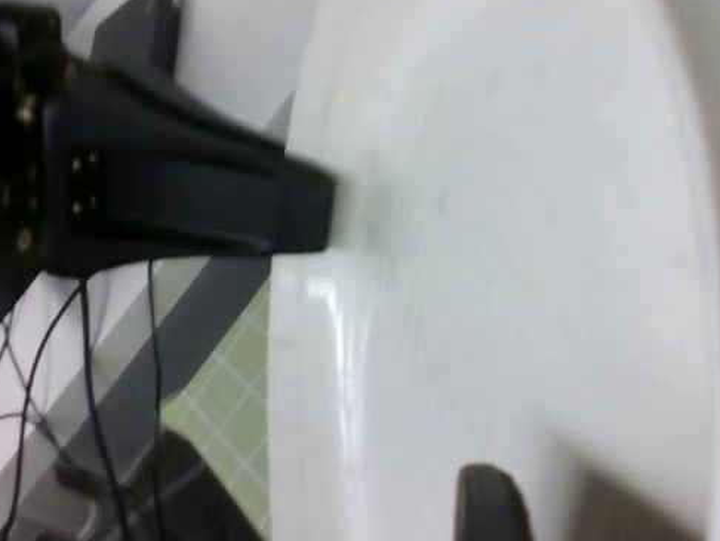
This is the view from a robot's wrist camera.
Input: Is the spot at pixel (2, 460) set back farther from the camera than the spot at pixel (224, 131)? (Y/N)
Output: Y
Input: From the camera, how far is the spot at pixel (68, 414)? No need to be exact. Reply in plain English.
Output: The spot at pixel (68, 414) lies at roughly 0.76 metres from the camera.
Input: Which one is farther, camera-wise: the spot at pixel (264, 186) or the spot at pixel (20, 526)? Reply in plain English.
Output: Looking at the spot at pixel (264, 186) and the spot at pixel (20, 526), the one further back is the spot at pixel (20, 526).
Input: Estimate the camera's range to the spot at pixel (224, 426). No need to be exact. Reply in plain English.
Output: From where the picture was taken, the spot at pixel (224, 426) is about 0.62 metres away.
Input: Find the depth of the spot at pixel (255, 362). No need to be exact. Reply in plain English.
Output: As far as I can tell, the spot at pixel (255, 362) is 0.63 metres from the camera.
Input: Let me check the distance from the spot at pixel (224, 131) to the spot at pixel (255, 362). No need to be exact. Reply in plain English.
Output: Measured in 3D, the distance from the spot at pixel (224, 131) to the spot at pixel (255, 362) is 0.41 metres.
